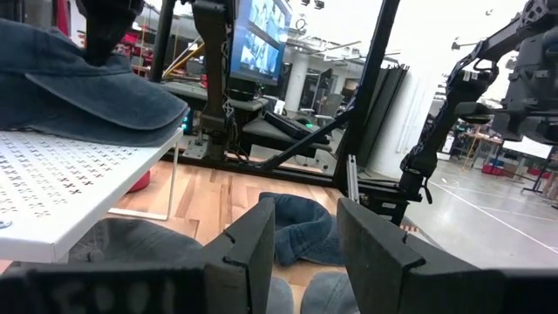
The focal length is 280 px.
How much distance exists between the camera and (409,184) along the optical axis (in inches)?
29.05

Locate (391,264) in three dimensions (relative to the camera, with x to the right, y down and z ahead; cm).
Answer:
(2.5, 2.4, 6.4)

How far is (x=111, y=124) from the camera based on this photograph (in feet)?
0.83

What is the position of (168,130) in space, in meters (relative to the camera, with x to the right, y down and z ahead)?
(-0.113, -0.029, 0.281)

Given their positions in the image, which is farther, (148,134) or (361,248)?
(148,134)

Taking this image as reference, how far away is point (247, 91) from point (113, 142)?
0.82 m

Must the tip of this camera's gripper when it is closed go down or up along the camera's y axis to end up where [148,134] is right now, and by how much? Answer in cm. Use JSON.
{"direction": "up", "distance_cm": 4.2}

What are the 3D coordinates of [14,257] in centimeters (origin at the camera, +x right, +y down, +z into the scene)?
(-11.9, 4.4, 12.4)

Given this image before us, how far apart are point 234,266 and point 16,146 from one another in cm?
24.4

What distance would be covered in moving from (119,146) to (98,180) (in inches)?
2.83

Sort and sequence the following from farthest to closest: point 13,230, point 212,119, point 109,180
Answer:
point 212,119 → point 109,180 → point 13,230

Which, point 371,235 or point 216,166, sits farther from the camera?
point 216,166

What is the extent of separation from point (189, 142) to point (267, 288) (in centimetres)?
73.7

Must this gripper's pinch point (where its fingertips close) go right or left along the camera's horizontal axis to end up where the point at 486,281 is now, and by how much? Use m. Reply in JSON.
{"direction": "right", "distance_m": 0.018}

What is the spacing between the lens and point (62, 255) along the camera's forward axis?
131 millimetres

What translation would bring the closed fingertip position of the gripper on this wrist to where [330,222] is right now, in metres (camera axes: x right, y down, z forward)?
(0.065, 0.078, 0.321)

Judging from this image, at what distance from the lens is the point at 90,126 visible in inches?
9.78

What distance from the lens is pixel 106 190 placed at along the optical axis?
17.4cm

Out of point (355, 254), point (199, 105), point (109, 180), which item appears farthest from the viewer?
point (199, 105)

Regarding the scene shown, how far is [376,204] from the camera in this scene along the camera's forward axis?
0.77 m

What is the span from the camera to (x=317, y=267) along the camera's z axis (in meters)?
0.41

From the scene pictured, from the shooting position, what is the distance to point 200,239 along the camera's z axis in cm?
41.2

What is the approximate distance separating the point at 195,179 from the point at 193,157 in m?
0.10

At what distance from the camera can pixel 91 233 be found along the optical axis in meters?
0.27

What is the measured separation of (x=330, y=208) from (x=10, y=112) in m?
0.56

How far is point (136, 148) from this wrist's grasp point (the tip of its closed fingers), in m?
0.20

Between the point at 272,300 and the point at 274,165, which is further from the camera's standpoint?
the point at 274,165
